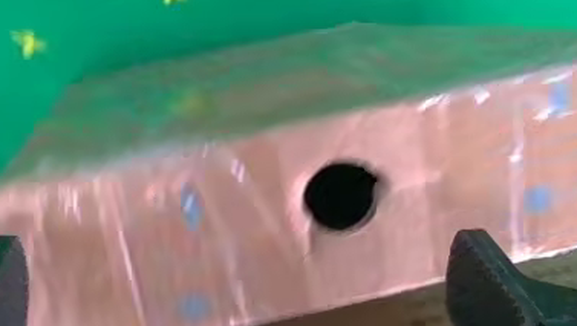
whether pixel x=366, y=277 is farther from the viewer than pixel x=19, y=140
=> no
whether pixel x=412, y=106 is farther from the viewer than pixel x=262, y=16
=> no
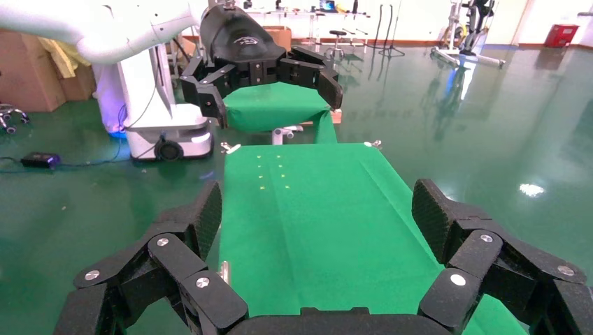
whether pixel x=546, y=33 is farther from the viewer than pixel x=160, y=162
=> yes
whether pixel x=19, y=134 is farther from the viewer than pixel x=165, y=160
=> yes
